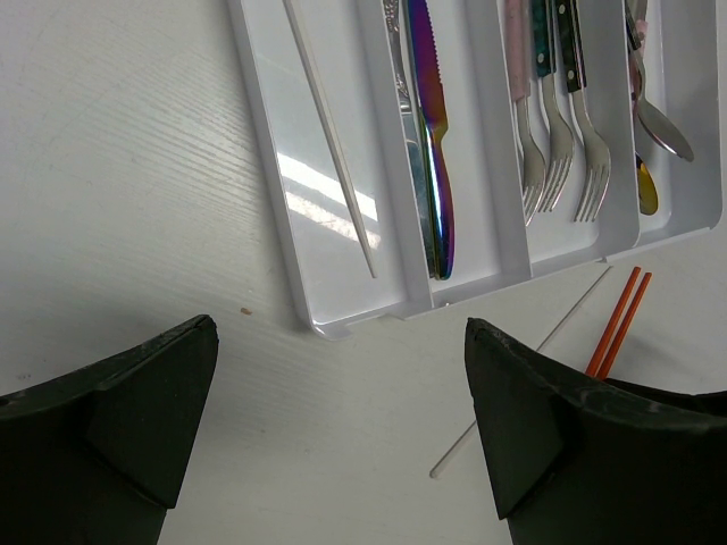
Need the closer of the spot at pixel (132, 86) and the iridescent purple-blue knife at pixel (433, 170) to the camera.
the spot at pixel (132, 86)
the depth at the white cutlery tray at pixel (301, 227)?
28.0 cm
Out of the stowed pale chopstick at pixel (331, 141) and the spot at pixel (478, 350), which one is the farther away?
the stowed pale chopstick at pixel (331, 141)
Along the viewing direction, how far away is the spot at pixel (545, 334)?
36.4 cm
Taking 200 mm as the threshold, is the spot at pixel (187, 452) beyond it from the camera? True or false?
false
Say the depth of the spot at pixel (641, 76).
34.9 cm
